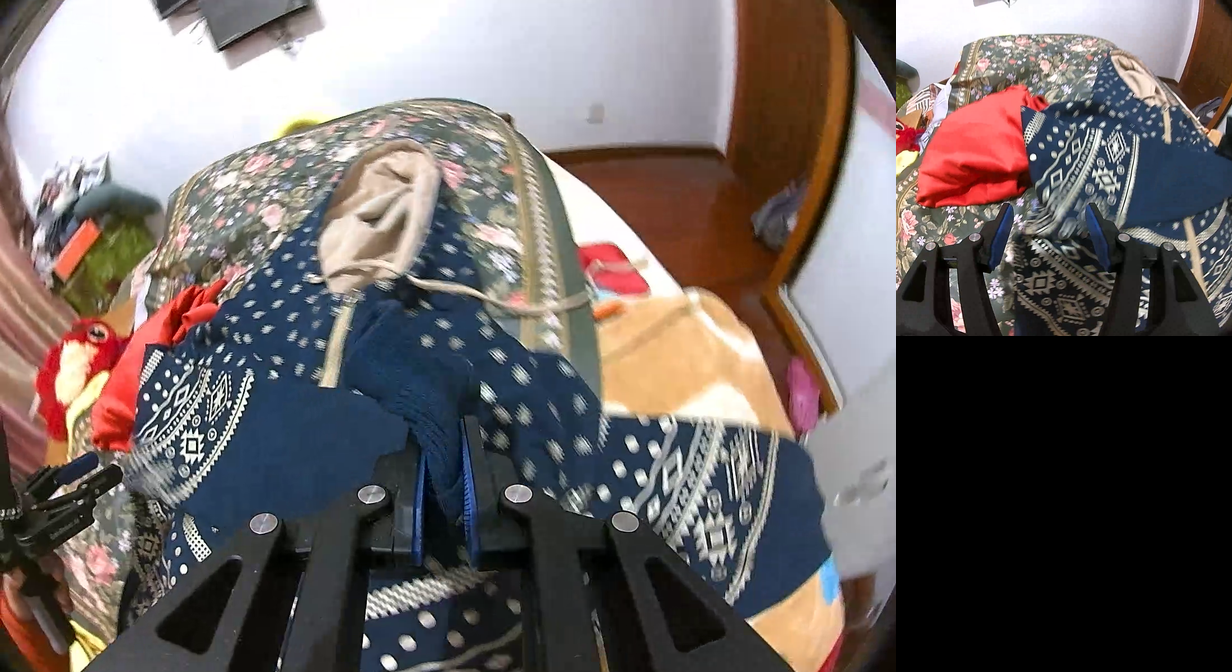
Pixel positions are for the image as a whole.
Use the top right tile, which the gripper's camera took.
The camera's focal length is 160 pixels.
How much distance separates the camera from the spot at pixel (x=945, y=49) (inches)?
28.9

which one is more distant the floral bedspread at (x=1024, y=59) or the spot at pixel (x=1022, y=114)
floral bedspread at (x=1024, y=59)

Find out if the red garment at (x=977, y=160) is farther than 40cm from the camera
nope

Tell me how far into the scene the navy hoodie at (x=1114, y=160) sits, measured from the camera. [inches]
8.3

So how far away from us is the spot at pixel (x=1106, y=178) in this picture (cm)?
19.9

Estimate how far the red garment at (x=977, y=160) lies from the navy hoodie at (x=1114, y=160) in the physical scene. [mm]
181

